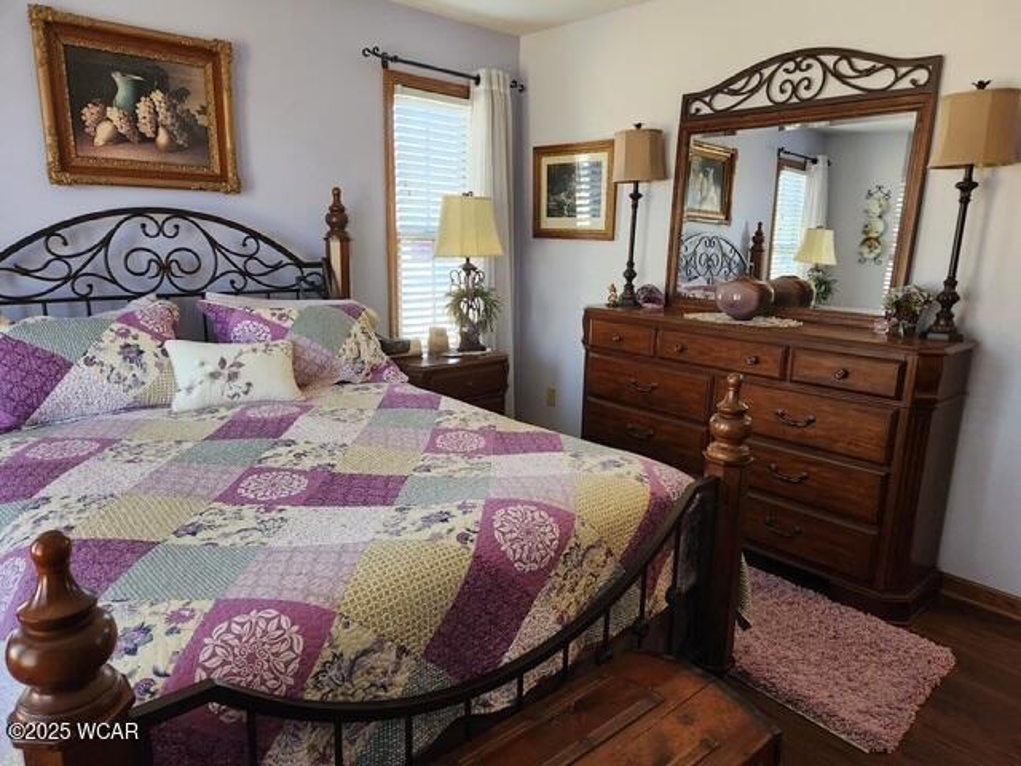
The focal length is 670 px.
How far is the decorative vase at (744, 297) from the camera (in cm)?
289.3
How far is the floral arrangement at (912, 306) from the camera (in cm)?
244.5
